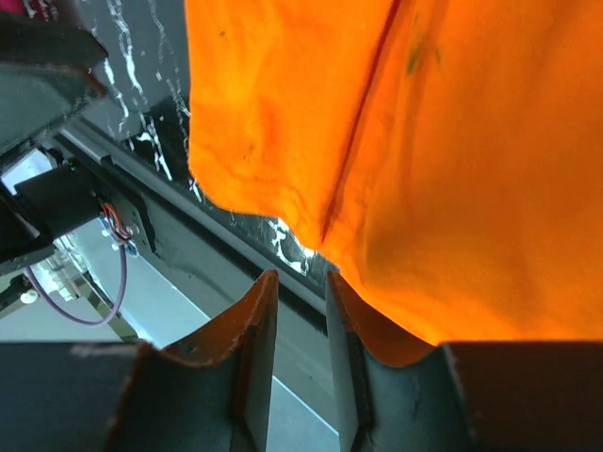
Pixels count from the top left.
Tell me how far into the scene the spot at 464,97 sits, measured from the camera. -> Estimated at 3.9 inches.
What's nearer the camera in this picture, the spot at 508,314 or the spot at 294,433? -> The spot at 508,314, I think.
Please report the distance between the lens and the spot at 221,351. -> Maybe 2.8 inches.
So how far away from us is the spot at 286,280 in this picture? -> I'd estimate 9.7 inches.
